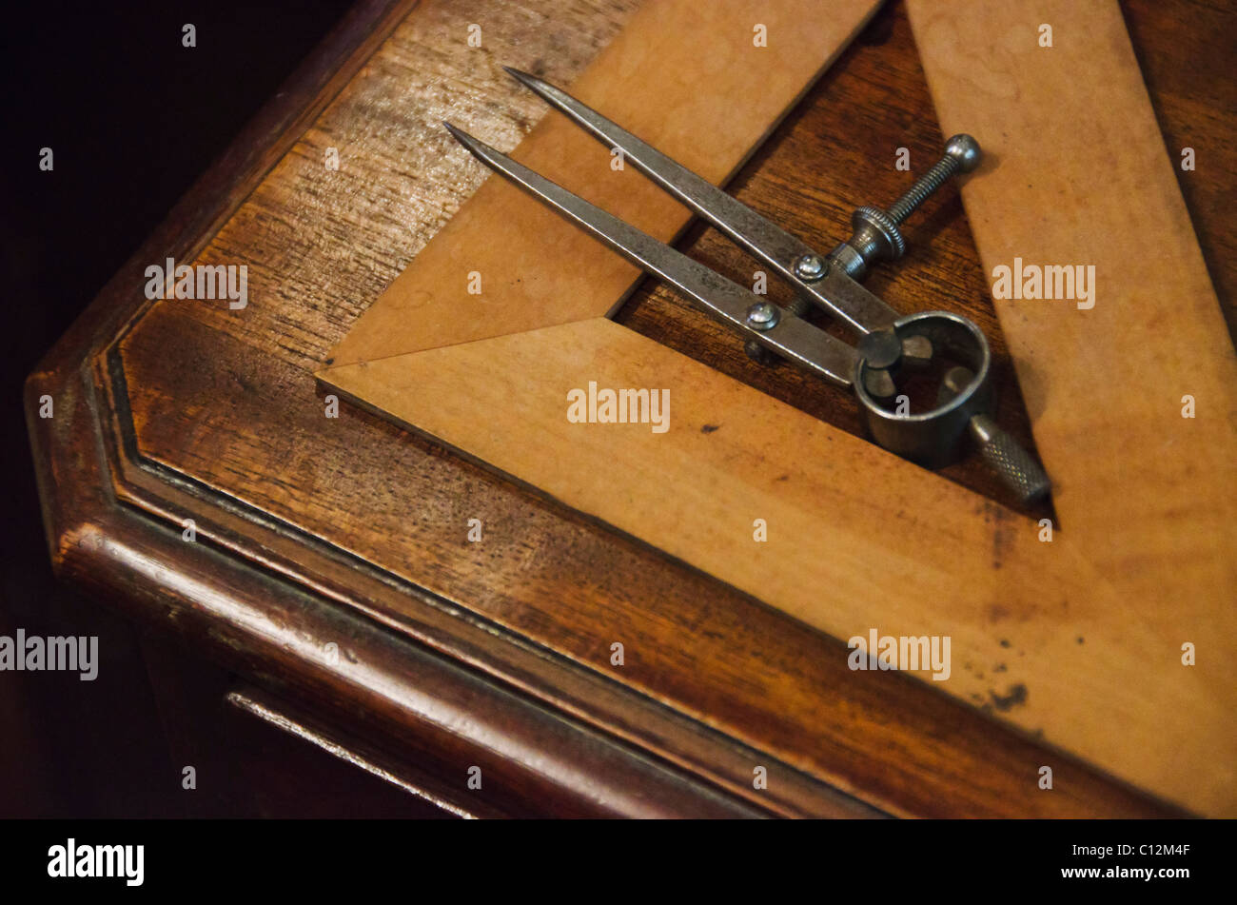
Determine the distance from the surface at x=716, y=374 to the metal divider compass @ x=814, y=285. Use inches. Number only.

1.0

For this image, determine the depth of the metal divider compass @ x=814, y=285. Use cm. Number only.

32.9

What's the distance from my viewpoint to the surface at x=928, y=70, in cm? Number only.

35.9

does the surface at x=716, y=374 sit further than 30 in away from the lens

no

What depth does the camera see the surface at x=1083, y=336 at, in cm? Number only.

32.5

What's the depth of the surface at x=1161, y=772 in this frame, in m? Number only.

0.293

